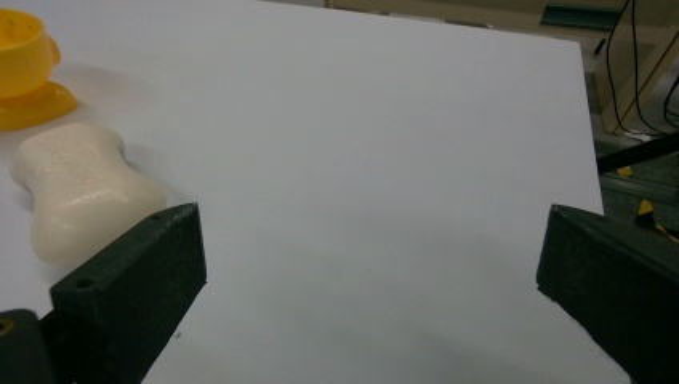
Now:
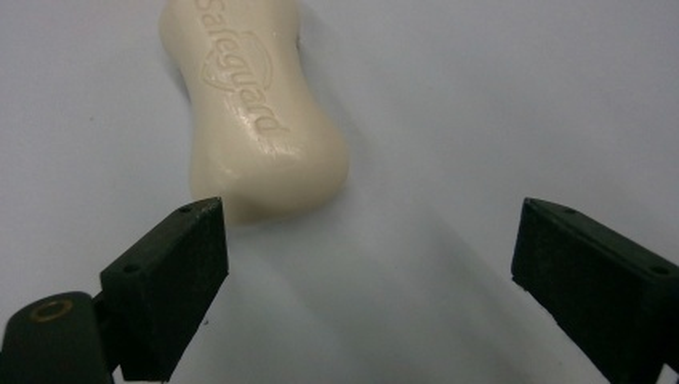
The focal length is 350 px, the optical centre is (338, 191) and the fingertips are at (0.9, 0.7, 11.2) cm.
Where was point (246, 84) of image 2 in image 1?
[74, 167]
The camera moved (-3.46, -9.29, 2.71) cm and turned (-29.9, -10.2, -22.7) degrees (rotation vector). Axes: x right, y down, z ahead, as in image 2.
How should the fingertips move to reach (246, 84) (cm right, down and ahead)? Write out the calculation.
Match in image 1: (74, 167)
Lens distortion: small
With the camera's turn undone = (74, 167) rotated by (29.9, 10.2, 22.7) degrees = (177, -137)
Parallax in y = -137 - 84 = -221 px
Pixels from centre = -137 - 191 = -328 px
Depth = (focal length * move down - pixels from centre * move ahead) / parallax = (350 * (-9.29) - (-328) * 2.71) / (-221) = (-3251.5 - (-888.88)) / (-221) = -2362.62 / (-221) = 10.7 cm
Right of the camera = (x - centre x) * depth / focal length = (246 - 338) * 10.7 / 350 = -2.8 cm
Down from the camera = (y - centre y) * depth / focal length = (84 - 191) * 10.7 / 350 = -3.3 cm
Offset = (right, down, depth) - fingertips = (-2.8, -3.3, 10.7) - (0.9, 0.7, 11.2) = (-3.7, -4.0, -0.5) cm
Is that point where the fingertips would close? no
